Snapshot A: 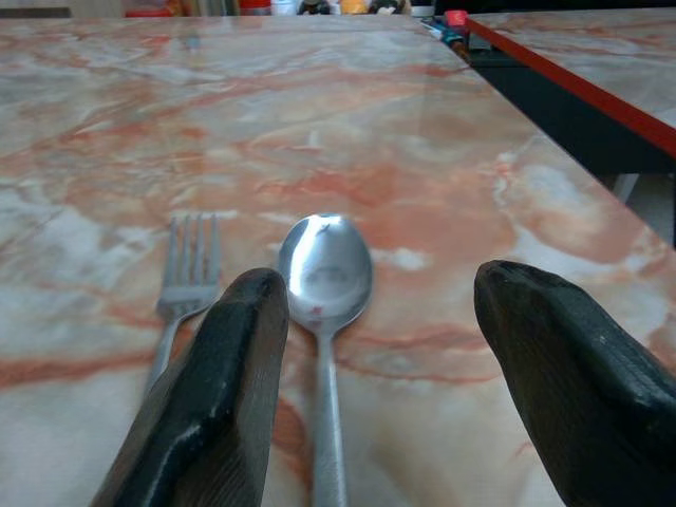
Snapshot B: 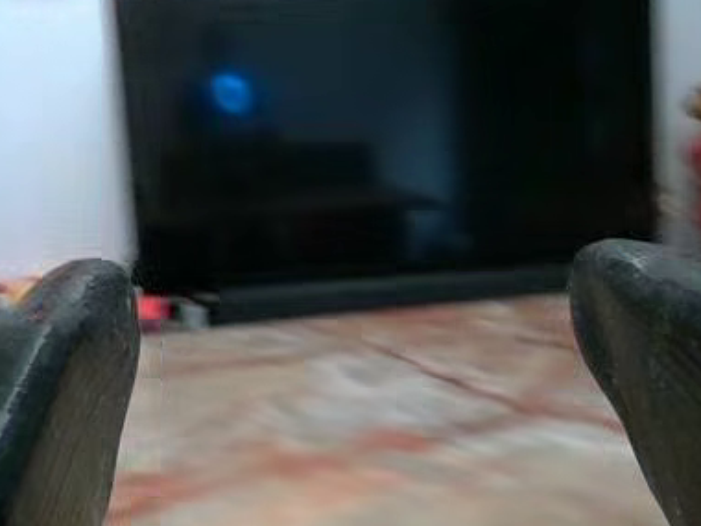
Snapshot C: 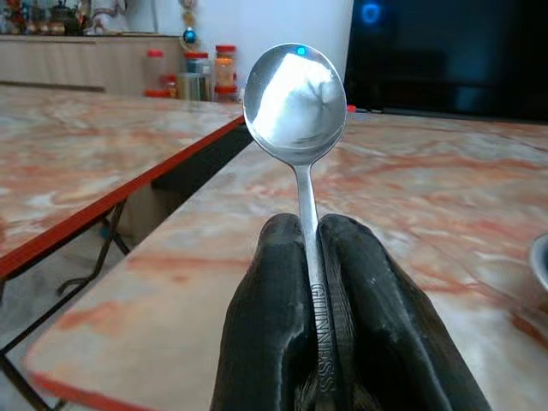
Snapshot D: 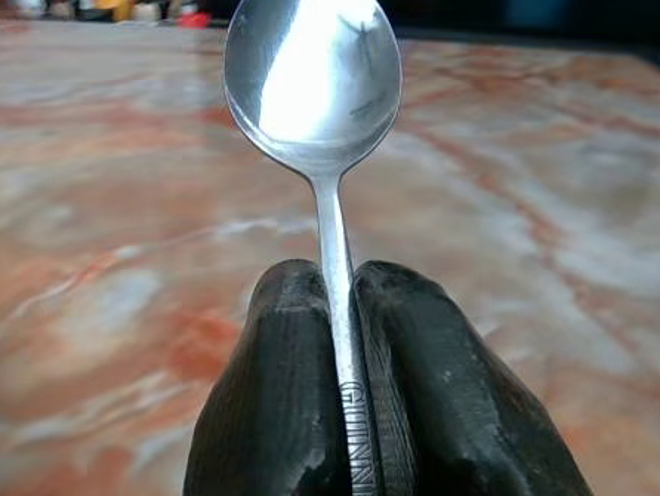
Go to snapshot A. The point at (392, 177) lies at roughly 27 centimetres from the camera.
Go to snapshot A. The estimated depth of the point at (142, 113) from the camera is 37 centimetres.
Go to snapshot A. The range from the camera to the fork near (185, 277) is 19 centimetres.
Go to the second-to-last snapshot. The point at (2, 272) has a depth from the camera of 33 centimetres.
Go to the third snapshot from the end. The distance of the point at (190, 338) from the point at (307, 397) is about 26 centimetres.
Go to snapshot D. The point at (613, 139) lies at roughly 49 centimetres from the camera.
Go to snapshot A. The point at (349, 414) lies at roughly 14 centimetres from the camera.
